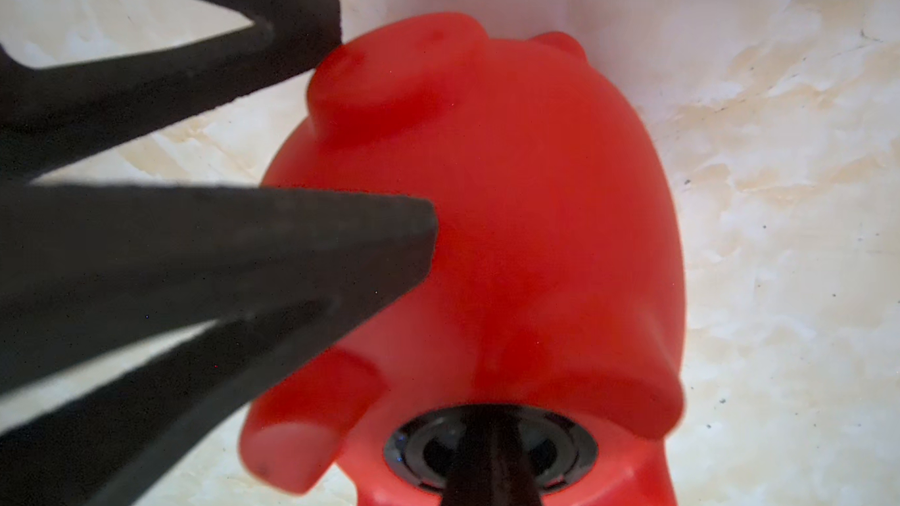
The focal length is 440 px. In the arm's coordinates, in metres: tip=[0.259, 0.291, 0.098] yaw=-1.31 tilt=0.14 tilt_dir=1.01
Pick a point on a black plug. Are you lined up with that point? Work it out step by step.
Black plug: at (417, 447)
Where the gripper would land: (515, 238)
Error right in the image: about -0.014 m
Error up in the image: about 0.005 m (measured parallel to the ground, though from here the point appears below the landing spot)
Image right, in the arm's axes = (cos(yaw), sin(yaw)) = (cos(-1.31), sin(-1.31)) = (0.258, -0.966)
Image up, in the arm's axes = (-sin(yaw), cos(yaw)) = (0.966, 0.258)
Move = error right * image right + error up * image up = -0.014 * (0.258, -0.966) + 0.005 * (0.966, 0.258) = (0.001, 0.015) m
Goal = tip + move = (0.259, 0.291) + (0.001, 0.015) = (0.260, 0.306) m
Length of the move = sqrt(0.001^2 + 0.015^2) = 0.015 m
Lined up (within 0.02 m)? 0.015 < 0.02, so yes
